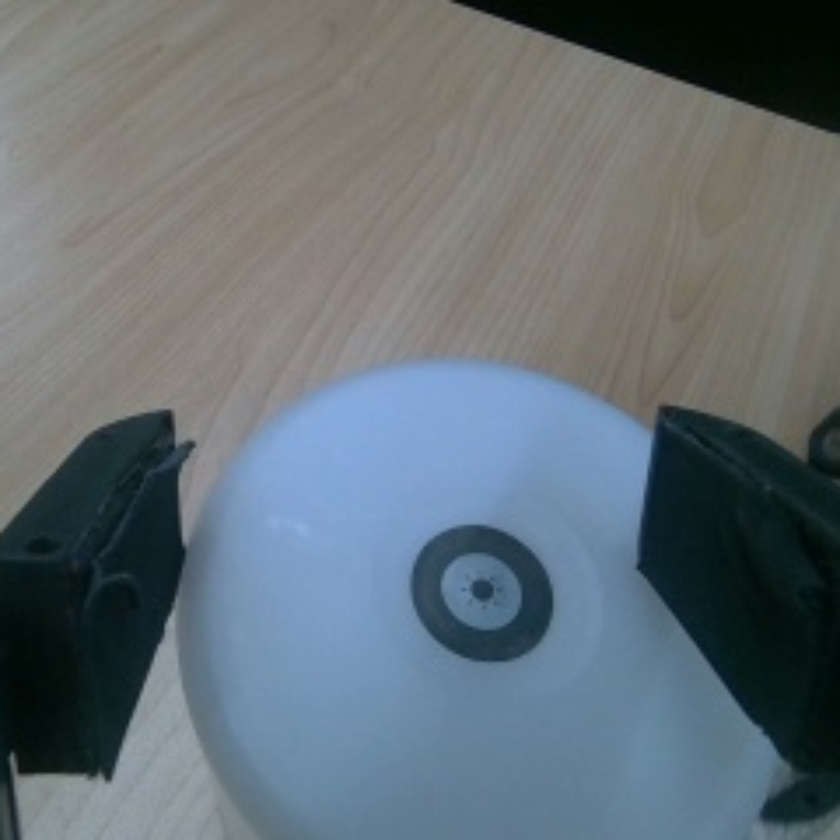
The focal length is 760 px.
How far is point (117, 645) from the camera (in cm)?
7.5
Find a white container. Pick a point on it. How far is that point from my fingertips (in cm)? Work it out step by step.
Where the fingertips would meet: pixel (397, 470), depth: about 11.4 cm
White container: pixel (421, 708), depth: about 8.0 cm
Forward = object depth - fingertip depth = 8.0 - 11.4 = -3.4 cm
Right of the fingertips: about 0.0 cm
Down from the fingertips: about 2.3 cm
Total distance = sqrt(forward^2 + right^2 + down^2) = sqrt((-3.4)^2 + 0.0^2 + 2.3^2) = 4.1 cm
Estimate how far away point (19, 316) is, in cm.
27.8
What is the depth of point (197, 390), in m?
0.265
